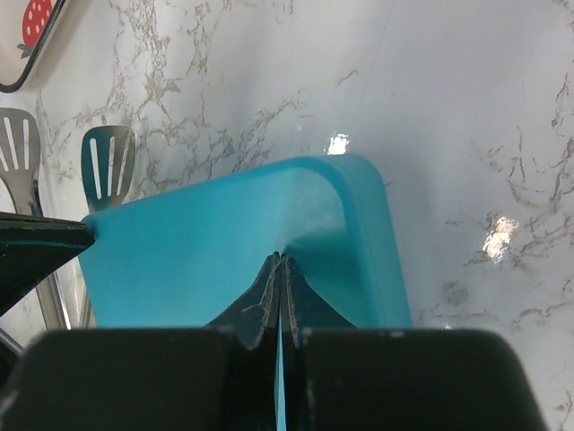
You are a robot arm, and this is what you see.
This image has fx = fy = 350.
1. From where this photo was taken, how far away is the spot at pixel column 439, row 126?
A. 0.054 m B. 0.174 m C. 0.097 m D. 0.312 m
B
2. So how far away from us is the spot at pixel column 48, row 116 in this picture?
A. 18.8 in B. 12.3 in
B
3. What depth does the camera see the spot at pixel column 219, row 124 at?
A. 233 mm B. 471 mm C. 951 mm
A
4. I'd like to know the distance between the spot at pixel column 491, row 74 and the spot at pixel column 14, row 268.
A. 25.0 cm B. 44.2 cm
A
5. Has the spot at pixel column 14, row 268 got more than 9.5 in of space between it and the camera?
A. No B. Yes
A
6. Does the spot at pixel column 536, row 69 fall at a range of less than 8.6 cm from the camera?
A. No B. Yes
A
